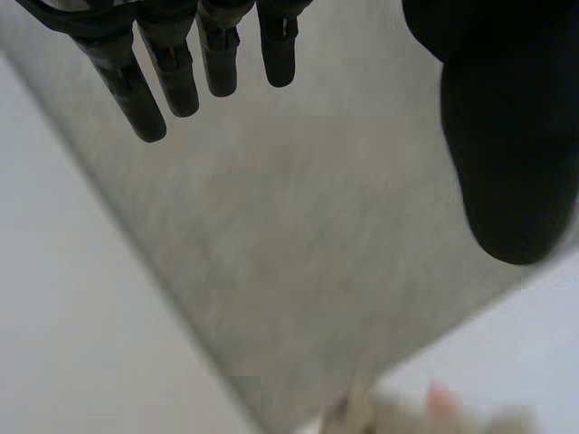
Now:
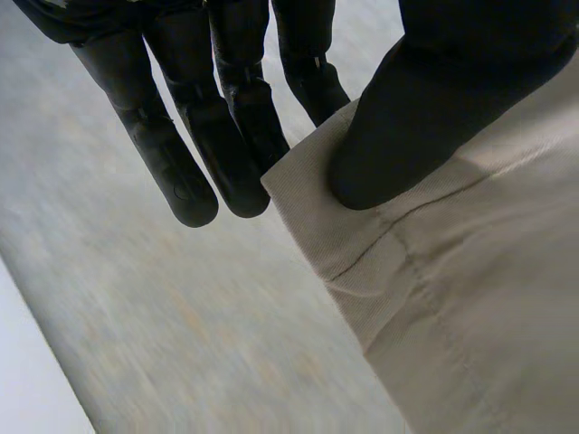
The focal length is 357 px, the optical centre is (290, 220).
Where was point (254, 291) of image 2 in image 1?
[249, 83]
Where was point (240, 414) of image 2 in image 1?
[225, 189]
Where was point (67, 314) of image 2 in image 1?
[53, 77]
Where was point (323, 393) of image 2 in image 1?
[300, 181]
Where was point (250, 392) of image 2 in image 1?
[235, 173]
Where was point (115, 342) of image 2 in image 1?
[106, 112]
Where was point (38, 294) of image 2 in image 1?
[17, 51]
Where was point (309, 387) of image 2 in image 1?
[289, 175]
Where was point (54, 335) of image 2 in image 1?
[41, 97]
